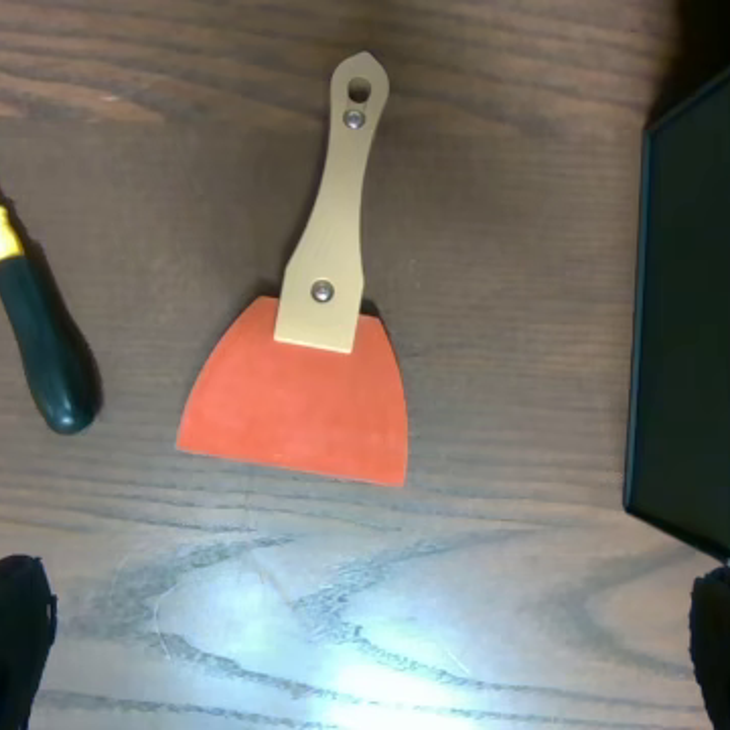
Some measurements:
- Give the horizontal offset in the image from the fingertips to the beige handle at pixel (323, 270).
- left 2.2cm
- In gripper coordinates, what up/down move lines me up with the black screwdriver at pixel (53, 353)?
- down 4.0cm
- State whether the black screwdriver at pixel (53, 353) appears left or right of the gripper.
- left
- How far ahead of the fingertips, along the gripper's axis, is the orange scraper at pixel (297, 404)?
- about 17.2cm
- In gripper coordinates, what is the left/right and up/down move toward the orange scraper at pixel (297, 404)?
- left 3.3cm and down 6.5cm
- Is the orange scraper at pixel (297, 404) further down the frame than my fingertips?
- no
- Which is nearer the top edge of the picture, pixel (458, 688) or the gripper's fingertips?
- the gripper's fingertips
